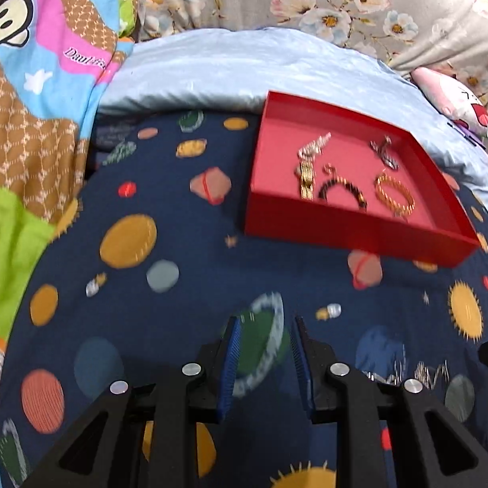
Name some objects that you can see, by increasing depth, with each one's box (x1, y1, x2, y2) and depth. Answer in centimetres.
red box: [245, 92, 479, 267], 17.4 cm
gold bracelet: [295, 160, 315, 200], 25.0 cm
black beaded bracelet: [318, 177, 367, 210], 25.1 cm
gold bracelet: [375, 172, 415, 217], 25.1 cm
silver hair clip: [298, 133, 331, 162], 27.7 cm
silver hair clip: [370, 136, 399, 171], 32.1 cm

